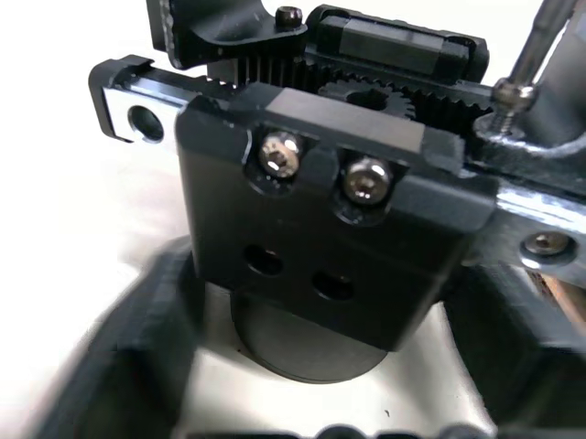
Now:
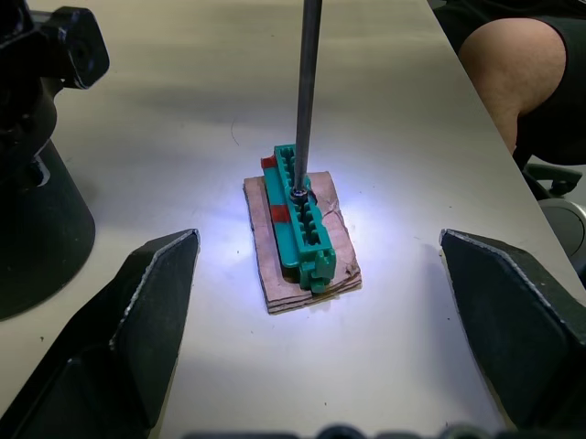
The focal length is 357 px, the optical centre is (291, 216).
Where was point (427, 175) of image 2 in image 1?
out of view
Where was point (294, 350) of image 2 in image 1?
out of view
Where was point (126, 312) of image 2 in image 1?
on the gripper
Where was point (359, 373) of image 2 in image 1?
out of view
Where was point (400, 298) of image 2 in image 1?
out of view
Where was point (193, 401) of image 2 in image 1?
out of view
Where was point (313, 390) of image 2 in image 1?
out of view
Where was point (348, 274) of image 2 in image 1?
out of view
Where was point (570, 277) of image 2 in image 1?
out of view
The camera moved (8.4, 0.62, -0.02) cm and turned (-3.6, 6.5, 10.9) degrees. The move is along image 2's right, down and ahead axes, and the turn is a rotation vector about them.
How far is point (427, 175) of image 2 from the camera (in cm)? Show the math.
Same point in image 1: out of view, so can't triangulate
Depth: about 13.1 cm
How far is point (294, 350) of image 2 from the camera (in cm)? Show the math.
Same point in image 1: out of view, so can't triangulate
Depth: about 8.8 cm
